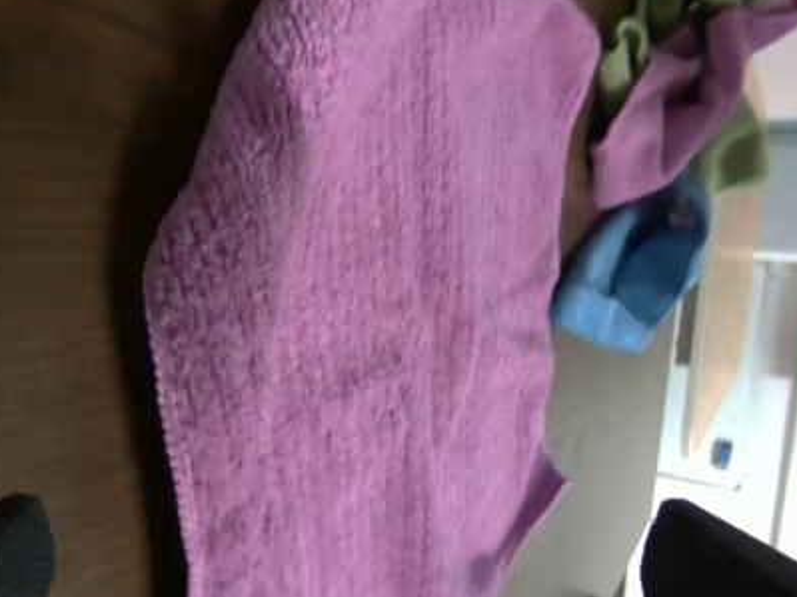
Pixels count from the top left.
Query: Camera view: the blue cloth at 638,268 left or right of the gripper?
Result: Right
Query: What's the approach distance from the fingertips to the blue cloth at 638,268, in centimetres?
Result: 36.1 centimetres
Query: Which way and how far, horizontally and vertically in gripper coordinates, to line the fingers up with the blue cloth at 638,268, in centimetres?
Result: 21.4 centimetres to the right, 11.2 centimetres down
